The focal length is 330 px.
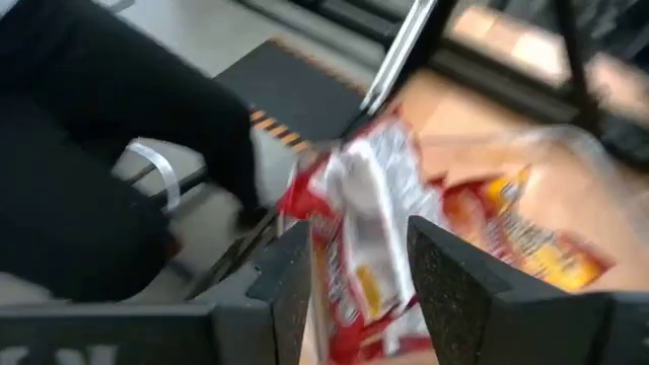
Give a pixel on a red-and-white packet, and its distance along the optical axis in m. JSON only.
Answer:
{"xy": [361, 203], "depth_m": 0.186}

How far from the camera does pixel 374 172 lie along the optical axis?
184mm

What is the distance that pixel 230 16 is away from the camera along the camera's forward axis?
168.6 cm

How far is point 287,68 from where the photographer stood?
1521mm

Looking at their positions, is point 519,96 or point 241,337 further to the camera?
point 519,96

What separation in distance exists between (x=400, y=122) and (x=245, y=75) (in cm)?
140.3

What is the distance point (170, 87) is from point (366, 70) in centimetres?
121.3

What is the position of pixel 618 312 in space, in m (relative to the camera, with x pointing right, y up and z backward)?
(0.034, -0.015, -0.037)

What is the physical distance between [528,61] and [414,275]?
0.481 metres

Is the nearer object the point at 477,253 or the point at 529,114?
the point at 477,253

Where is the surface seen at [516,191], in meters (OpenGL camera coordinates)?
(0.156, -0.006, -0.266)

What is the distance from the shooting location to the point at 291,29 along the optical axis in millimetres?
1660

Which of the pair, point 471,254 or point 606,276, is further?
point 606,276

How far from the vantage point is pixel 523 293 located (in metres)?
0.061

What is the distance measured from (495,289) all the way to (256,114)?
1.389 metres

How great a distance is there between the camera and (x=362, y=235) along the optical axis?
18.5 cm

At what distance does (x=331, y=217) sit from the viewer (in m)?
0.189

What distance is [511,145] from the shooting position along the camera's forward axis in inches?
14.76
